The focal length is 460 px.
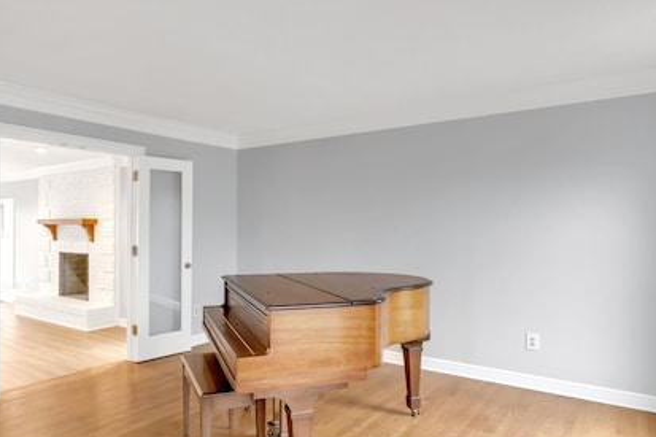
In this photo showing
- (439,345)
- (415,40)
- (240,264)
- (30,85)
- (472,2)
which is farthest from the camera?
(240,264)

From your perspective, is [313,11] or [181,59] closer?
[313,11]

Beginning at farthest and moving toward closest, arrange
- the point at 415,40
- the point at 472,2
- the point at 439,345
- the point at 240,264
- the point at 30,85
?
the point at 240,264, the point at 439,345, the point at 30,85, the point at 415,40, the point at 472,2

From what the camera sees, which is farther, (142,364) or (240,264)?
(240,264)

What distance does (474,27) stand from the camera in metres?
2.69

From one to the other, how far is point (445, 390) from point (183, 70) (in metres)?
3.23

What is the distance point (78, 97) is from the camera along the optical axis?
12.5 feet

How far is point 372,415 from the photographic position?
3.25m

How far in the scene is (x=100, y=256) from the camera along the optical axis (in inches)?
256

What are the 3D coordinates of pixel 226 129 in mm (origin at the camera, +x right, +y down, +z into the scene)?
(-1188, -1019, 5206)

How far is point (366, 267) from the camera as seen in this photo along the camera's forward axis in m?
4.66

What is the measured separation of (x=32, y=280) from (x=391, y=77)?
7.33 metres

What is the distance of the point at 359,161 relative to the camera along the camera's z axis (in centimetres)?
478

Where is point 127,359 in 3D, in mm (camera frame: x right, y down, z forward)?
(-2066, 1453, 4480)

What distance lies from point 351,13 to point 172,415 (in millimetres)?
2854

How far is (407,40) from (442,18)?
1.05 ft

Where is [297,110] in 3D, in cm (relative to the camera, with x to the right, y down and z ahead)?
(-31, -104, 444)

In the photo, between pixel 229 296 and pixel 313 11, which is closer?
pixel 313 11

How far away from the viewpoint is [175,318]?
4838 mm

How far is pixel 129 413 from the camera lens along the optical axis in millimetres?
3139

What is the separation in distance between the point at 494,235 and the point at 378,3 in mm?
2386

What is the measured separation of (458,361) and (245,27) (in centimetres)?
328

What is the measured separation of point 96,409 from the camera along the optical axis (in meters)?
3.20
